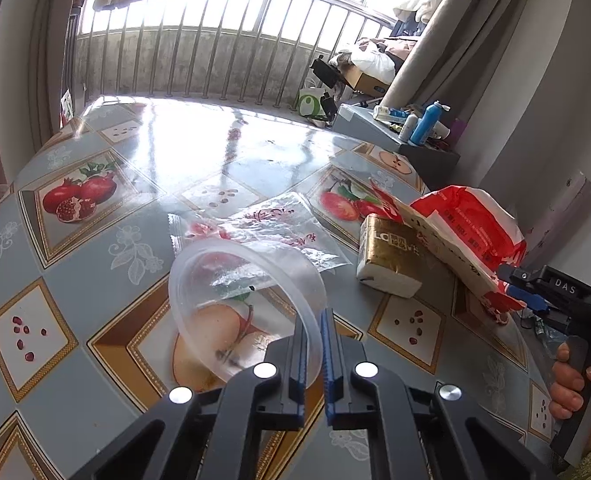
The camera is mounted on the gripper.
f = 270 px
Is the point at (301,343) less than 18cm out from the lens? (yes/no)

Yes.

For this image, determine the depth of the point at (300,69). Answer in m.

The camera is 1.846m from the point at (300,69).

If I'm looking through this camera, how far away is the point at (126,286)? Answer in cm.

Roughly 15.8cm from the viewpoint.

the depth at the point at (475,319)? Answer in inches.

Roughly 8.9in.

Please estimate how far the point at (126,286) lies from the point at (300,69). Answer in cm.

I'd say 219.9cm.

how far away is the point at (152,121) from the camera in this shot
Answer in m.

It's 0.338m away.

